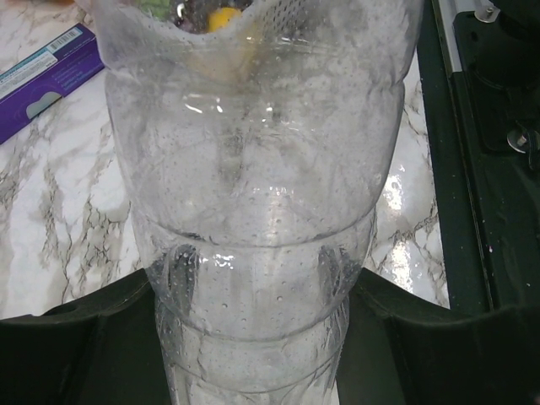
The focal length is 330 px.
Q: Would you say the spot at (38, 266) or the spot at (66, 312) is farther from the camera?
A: The spot at (38, 266) lies farther out.
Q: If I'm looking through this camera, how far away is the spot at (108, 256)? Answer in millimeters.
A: Roughly 323 mm from the viewpoint.
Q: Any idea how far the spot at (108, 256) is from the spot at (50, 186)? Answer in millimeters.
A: About 123 mm apart.
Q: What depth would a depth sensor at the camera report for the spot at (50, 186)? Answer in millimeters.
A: The depth is 369 mm.
